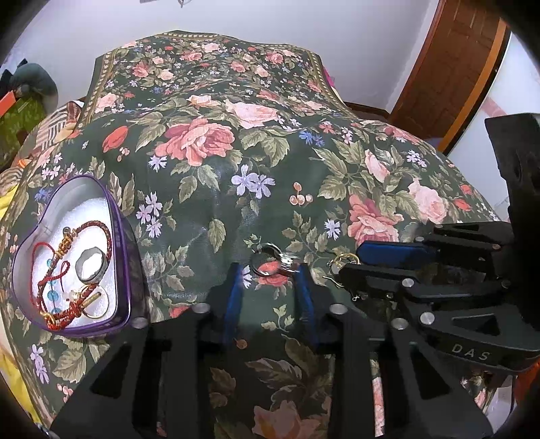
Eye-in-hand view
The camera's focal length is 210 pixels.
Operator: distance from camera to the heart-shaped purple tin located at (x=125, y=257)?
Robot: About 8.4 cm.
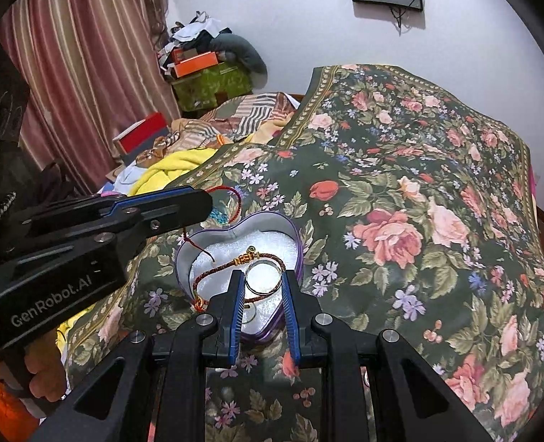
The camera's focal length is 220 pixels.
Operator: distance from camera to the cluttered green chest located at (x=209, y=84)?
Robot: About 118.1 cm.
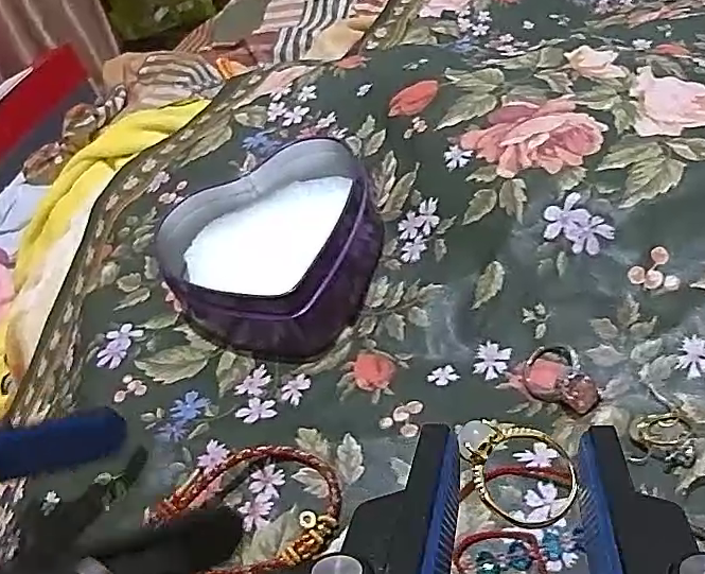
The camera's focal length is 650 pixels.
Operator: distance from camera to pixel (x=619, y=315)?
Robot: About 21.8 cm.
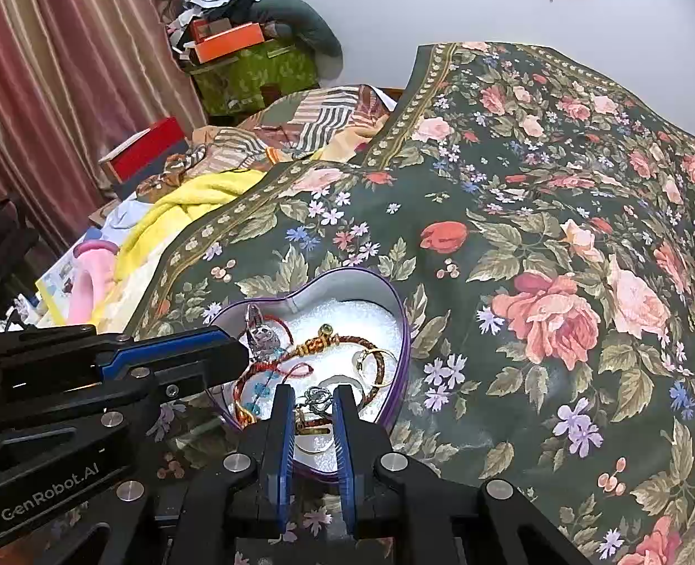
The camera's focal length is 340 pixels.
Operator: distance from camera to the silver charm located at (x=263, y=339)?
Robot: About 16.0 cm.
